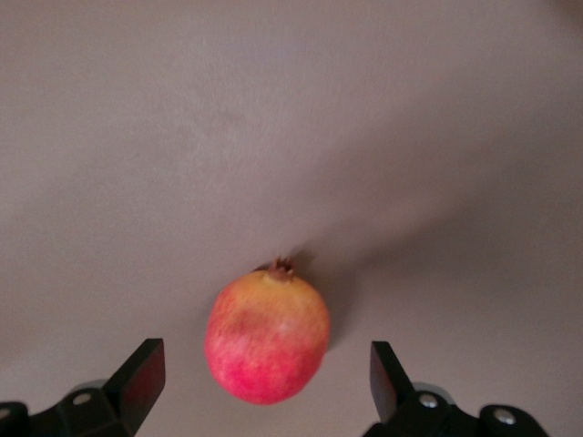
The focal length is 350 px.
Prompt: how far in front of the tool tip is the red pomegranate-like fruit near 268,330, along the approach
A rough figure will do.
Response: 1 inch

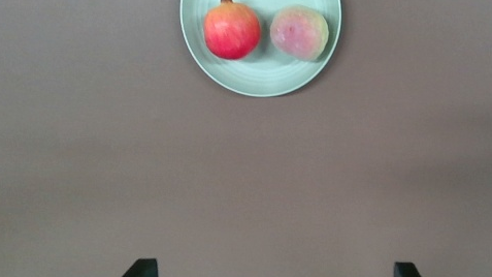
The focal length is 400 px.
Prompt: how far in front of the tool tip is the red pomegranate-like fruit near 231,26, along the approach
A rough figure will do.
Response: 15 inches

